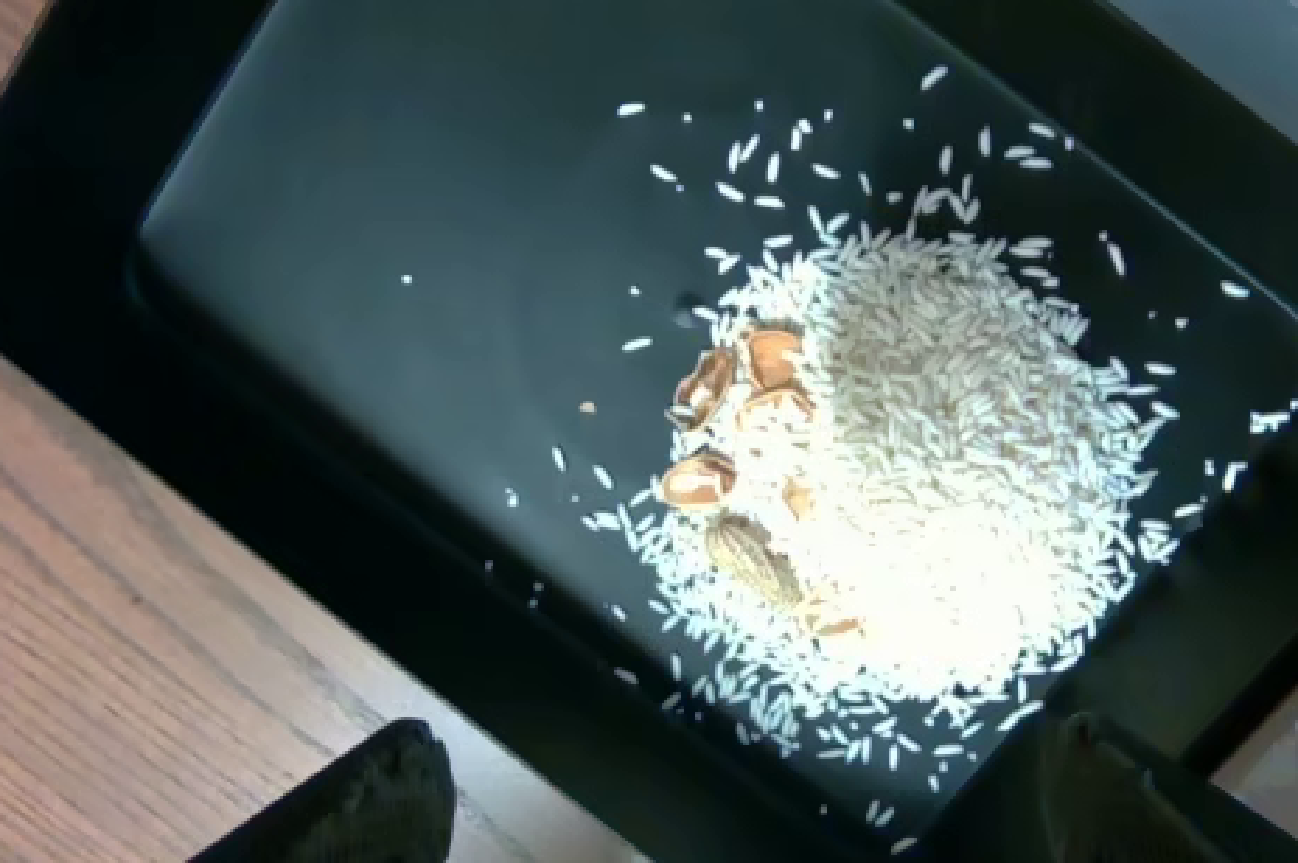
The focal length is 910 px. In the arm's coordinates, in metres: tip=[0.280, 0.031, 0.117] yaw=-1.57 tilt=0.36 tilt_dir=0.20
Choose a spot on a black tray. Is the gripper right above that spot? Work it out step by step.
Black tray: pixel (186, 242)
Spot straight below the gripper: (774, 536)
Offset right in the picture: about -0.149 m
Offset up in the picture: about 0.070 m
Picture right, in the arm's axes = (cos(yaw), sin(yaw)) = (cos(-1.57), sin(-1.57)) = (0.001, -1.000)
Picture up, in the arm's axes = (-sin(yaw), cos(yaw)) = (1.000, 0.001)
Move = offset right * picture right + offset up * picture up = -0.149 * (0.001, -1.000) + 0.070 * (1.000, 0.001) = (0.070, 0.149) m
Target = tip + move = (0.280, 0.031) + (0.070, 0.149) = (0.350, 0.180) m
Length of the move = sqrt(0.070^2 + 0.149^2) = 0.165 m
Lined up (within 0.02 m)? 0.165 >= 0.02, so no
